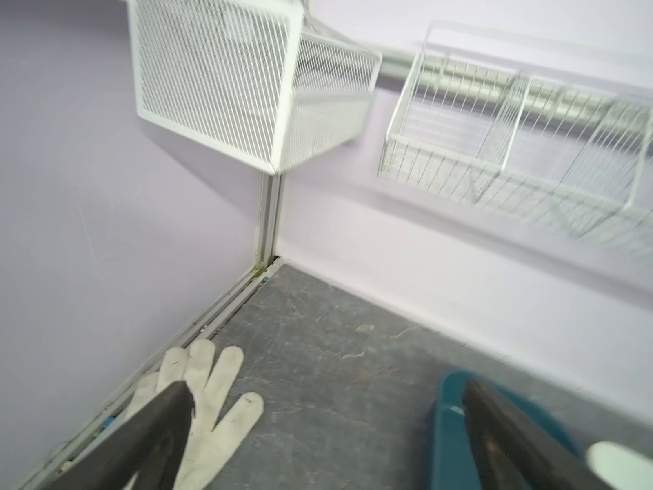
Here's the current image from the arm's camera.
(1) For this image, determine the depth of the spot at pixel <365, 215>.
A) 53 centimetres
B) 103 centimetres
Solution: A
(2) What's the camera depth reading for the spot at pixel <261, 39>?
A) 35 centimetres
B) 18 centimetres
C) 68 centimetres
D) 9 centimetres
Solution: B
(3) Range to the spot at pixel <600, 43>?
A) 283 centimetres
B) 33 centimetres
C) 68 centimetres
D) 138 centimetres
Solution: B
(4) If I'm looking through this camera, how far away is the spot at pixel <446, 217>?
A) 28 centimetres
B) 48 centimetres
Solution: B
